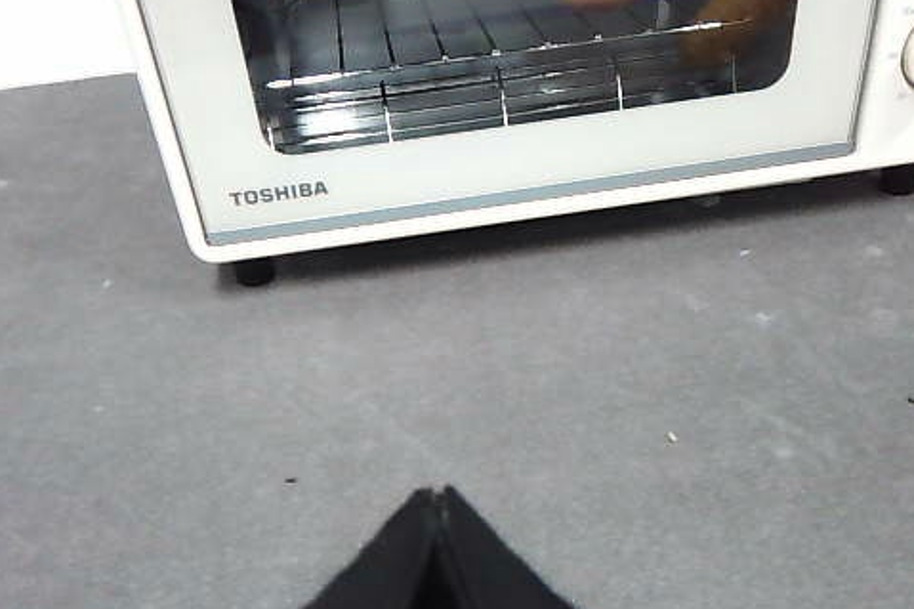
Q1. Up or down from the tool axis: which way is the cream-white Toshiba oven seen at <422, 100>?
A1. Up

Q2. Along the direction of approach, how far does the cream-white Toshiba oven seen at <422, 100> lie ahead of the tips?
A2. About 267 millimeters

